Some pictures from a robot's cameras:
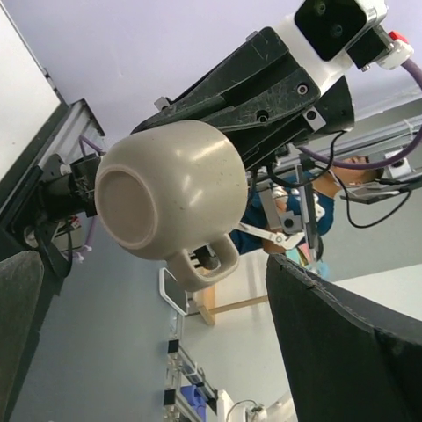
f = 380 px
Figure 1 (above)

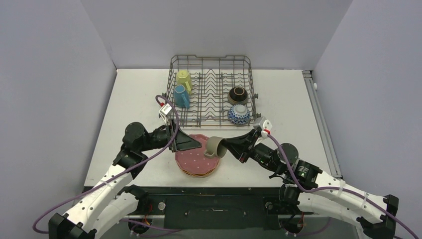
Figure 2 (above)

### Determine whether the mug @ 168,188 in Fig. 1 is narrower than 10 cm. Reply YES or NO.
YES.

